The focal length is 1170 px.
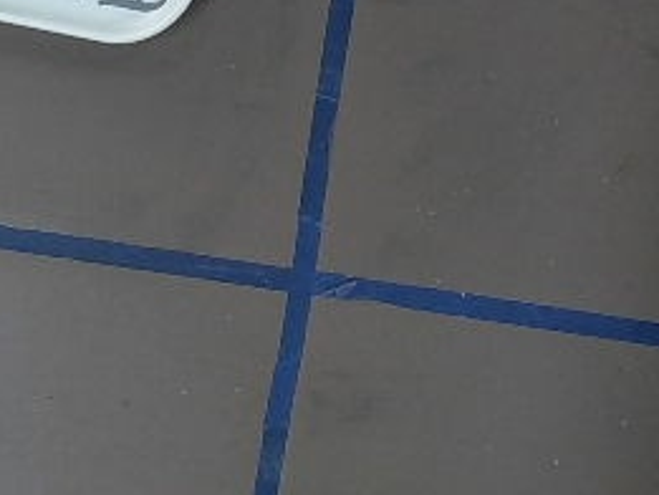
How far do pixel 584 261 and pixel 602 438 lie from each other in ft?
0.247

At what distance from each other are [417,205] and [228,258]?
8.2cm

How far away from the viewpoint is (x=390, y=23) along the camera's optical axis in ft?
1.587

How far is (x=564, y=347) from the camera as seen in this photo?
50.2 cm

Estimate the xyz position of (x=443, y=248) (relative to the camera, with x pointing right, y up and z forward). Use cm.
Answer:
(4.7, 0.0, 49.4)

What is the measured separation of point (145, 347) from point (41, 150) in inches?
3.65

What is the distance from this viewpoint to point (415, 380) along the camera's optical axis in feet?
1.631

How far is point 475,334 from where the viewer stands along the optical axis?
498mm

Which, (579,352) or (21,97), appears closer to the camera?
(21,97)

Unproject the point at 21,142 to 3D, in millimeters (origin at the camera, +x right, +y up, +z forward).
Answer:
(-127, 43, 473)

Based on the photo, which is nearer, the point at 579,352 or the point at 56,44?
the point at 56,44

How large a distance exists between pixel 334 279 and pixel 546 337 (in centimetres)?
9.2

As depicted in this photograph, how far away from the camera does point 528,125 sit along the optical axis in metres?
0.493

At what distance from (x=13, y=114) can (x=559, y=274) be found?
23.6 centimetres

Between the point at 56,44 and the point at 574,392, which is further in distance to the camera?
the point at 574,392

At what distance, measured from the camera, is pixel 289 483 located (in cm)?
49.6

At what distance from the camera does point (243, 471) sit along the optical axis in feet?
1.619

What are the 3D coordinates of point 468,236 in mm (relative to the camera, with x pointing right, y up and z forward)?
(57, 5, 494)

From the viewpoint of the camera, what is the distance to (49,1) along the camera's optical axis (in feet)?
1.533

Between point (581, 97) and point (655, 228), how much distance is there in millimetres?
63

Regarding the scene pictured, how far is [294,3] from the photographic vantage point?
479 mm
